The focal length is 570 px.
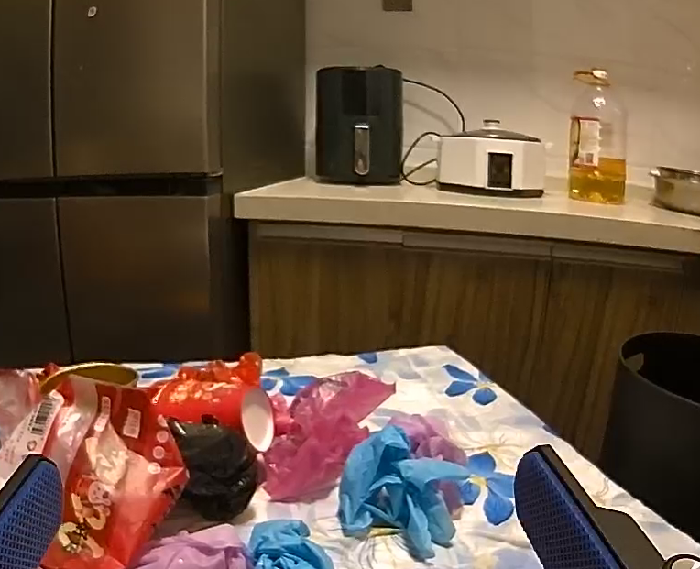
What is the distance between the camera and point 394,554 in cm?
34.9

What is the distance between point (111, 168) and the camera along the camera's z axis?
1015 mm

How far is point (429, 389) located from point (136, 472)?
0.41 m

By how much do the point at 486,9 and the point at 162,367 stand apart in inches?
53.62

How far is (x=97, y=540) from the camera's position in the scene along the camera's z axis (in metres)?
0.27

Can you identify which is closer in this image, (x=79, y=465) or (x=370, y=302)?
(x=79, y=465)

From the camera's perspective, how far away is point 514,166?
124.1cm

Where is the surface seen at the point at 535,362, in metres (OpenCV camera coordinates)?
(0.384, 0.156, 1.098)

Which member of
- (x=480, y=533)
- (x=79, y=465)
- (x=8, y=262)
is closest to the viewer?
(x=79, y=465)

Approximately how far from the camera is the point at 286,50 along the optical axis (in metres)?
1.37

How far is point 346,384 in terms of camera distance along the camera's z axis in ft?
1.37

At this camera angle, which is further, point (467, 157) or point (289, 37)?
point (289, 37)

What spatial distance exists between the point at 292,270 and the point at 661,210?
926 millimetres

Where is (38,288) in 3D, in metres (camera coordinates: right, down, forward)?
(-0.700, 0.004, 1.124)

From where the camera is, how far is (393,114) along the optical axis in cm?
138.6

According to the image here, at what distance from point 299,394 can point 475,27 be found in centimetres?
138.4

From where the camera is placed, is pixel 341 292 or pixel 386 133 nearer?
pixel 341 292

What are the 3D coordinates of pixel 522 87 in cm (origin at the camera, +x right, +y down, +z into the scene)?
(50.4, -56.3, 148.2)

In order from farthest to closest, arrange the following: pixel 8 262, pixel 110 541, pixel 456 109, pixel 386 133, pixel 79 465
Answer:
pixel 456 109
pixel 386 133
pixel 8 262
pixel 79 465
pixel 110 541

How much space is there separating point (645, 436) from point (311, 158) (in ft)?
4.39

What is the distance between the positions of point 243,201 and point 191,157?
0.16 m

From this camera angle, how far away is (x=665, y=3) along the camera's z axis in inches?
52.23

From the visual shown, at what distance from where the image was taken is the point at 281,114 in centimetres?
137.9
